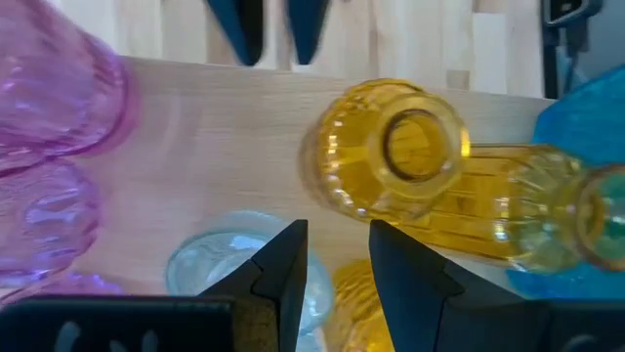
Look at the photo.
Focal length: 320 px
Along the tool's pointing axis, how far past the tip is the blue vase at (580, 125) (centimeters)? around 8.5cm
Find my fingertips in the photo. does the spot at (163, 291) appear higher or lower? lower
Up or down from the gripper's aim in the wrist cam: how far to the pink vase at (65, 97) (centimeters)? 4.4cm up
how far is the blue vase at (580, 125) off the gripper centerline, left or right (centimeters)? 14.4cm right
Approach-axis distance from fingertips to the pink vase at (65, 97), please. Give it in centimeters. around 2.6cm
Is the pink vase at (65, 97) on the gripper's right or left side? left
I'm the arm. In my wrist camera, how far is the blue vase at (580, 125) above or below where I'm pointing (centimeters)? 2.2cm up
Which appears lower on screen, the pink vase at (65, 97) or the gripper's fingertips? the gripper's fingertips
